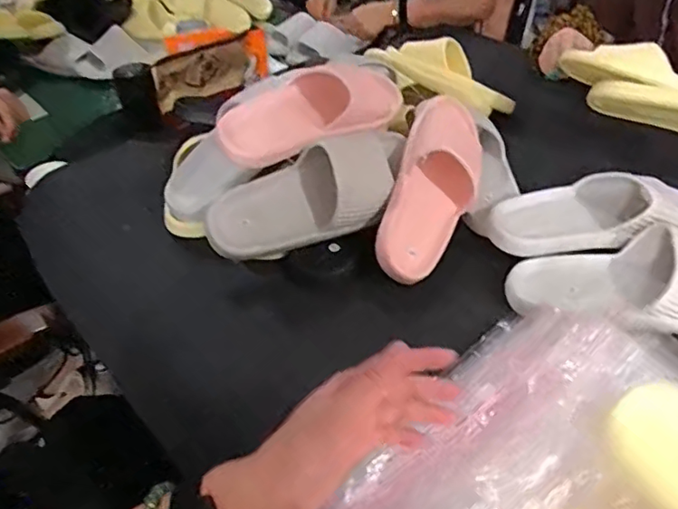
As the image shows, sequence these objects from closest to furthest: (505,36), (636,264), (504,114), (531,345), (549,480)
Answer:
(549,480) < (531,345) < (636,264) < (504,114) < (505,36)

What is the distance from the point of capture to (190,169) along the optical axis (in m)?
0.772

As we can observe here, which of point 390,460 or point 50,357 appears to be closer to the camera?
point 390,460

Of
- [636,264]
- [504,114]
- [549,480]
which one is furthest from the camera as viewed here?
[504,114]

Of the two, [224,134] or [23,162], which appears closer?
[224,134]

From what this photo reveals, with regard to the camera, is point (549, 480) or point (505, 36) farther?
point (505, 36)

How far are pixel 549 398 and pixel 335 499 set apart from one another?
7.88 inches

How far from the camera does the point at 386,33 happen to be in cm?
146.1

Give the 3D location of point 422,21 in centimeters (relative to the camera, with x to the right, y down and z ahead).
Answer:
(19.7, -55.0, 136.7)

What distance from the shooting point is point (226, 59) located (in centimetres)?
105.9

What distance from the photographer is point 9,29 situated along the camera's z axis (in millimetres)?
1696

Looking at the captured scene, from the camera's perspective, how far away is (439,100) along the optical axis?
0.729 metres

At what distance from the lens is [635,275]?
0.654m

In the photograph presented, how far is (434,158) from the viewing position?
671 millimetres

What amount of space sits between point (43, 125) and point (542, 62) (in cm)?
90.6

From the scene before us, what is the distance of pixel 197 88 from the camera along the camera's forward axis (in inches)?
41.47

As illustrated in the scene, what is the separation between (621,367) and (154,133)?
805 mm

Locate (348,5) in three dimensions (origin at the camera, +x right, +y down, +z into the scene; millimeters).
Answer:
(28, -674, 1577)

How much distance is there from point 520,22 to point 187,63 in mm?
1121

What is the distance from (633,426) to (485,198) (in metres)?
0.374

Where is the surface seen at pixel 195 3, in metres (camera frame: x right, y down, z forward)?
(-0.376, -0.657, 1.528)

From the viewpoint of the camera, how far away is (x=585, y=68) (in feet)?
2.715

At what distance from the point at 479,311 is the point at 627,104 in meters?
0.373
